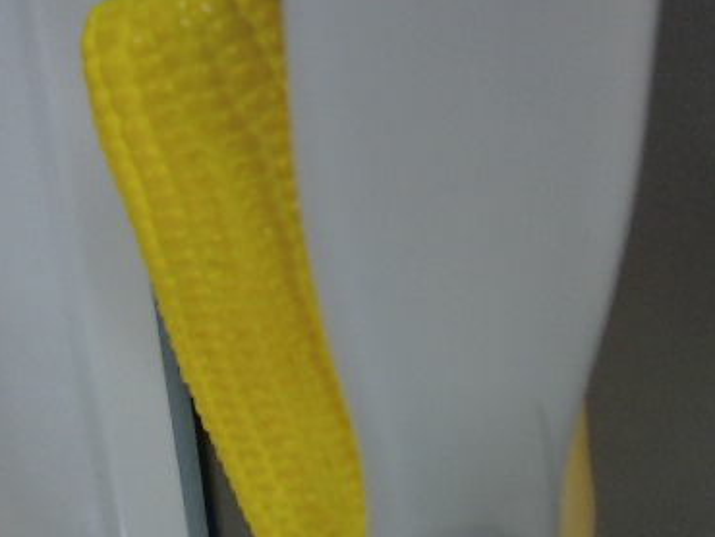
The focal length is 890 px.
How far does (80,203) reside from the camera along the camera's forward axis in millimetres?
227

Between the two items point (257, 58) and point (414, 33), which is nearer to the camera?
point (414, 33)

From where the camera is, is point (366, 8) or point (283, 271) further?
point (283, 271)

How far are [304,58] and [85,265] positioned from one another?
132 millimetres

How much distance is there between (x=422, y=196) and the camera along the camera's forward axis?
0.371ft

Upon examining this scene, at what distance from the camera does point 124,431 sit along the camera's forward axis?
24.0 centimetres

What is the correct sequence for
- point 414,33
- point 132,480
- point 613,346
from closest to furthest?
1. point 414,33
2. point 613,346
3. point 132,480

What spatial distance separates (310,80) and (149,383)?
135 millimetres

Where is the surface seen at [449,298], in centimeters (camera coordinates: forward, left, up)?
(11.4, -1.2, -0.4)

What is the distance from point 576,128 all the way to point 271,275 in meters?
0.071

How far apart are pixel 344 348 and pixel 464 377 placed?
0.016 meters

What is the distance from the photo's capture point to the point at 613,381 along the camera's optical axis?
0.642 ft

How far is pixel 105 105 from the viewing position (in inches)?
6.65

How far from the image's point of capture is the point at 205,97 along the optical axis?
0.164 meters

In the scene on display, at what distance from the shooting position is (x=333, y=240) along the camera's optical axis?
0.384 ft

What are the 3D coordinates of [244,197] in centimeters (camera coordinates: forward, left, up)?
(16.7, 2.1, 1.3)

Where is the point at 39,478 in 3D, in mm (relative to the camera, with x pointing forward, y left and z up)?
(257, 92, -61)

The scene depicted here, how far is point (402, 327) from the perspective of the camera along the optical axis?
0.115m

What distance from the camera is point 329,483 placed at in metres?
0.177

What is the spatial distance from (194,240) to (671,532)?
12.4 cm

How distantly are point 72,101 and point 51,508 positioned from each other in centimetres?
11.9

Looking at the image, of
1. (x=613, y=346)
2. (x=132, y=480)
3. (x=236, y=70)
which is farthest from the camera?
(x=132, y=480)
